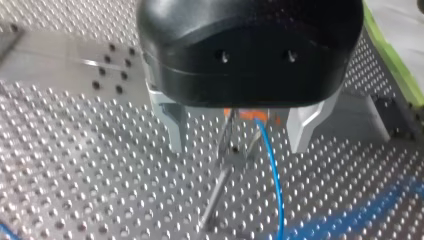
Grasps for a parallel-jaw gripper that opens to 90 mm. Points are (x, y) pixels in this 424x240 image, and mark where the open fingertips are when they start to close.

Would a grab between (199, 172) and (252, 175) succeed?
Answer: Yes

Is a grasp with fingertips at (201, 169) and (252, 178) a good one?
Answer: Yes

